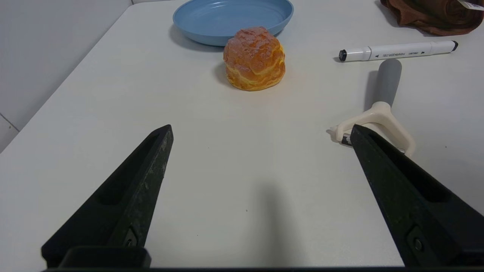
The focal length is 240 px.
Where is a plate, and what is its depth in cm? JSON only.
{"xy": [209, 20], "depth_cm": 44.0}
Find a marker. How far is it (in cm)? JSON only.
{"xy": [380, 52], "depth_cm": 31.1}
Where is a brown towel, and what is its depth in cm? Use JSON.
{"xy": [441, 17], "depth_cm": 35.6}
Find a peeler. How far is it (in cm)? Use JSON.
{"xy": [379, 115], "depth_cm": 23.1}
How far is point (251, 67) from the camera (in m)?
0.26
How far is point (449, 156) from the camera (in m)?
0.21
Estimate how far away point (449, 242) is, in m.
0.06
